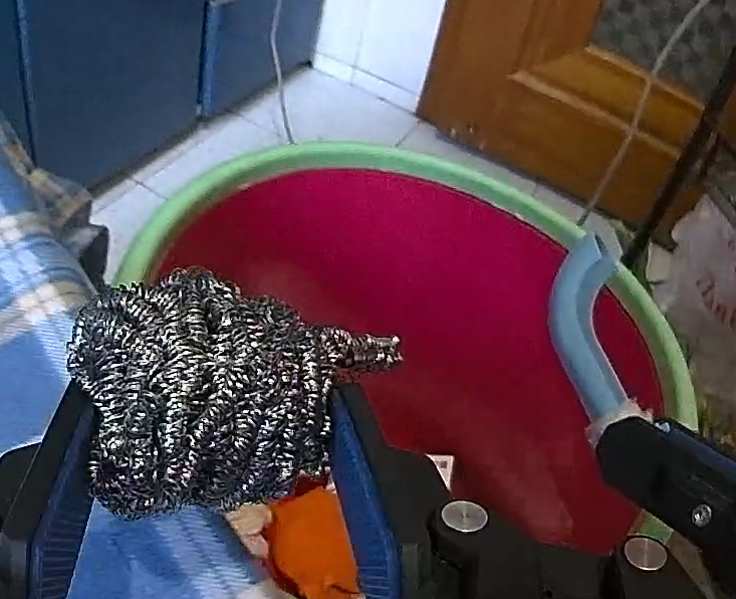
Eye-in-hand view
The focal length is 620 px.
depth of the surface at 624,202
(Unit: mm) 1203 mm
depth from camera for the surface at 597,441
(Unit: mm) 157 mm
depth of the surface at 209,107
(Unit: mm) 1115 mm
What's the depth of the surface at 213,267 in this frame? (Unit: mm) 286 mm
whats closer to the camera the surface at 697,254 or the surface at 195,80 The surface at 697,254
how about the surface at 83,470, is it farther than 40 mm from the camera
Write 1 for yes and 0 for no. 1
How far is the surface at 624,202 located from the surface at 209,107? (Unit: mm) 861 mm
